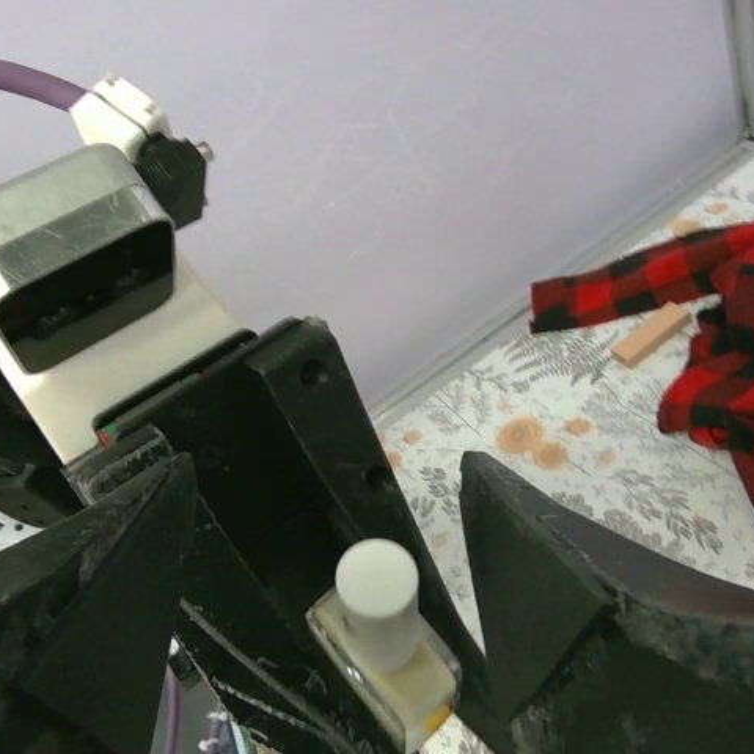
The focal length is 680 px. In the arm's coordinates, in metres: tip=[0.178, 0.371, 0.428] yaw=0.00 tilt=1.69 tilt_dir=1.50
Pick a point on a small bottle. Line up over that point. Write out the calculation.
Small bottle: pixel (393, 658)
Where the gripper would land: (393, 547)
Offset right in the image ~ 0.003 m
Offset up in the image ~ -0.034 m
Image right, in the arm's axes = (cos(yaw), sin(yaw)) = (cos(0.00), sin(0.00)) = (1.000, 0.000)
Image up, in the arm's axes = (-sin(yaw), cos(yaw)) = (0.000, 1.000)
Move = offset right * image right + offset up * image up = 0.003 * (1.000, 0.000) + (-0.034) * (0.000, 1.000) = (0.003, -0.034) m
Goal = tip + move = (0.178, 0.371) + (0.003, -0.034) = (0.181, 0.337) m
Length of the move = sqrt(0.003**2 + (-0.034)**2) = 0.034 m
Lined up before the move (within 0.02 m)? 0.034 >= 0.02, so no
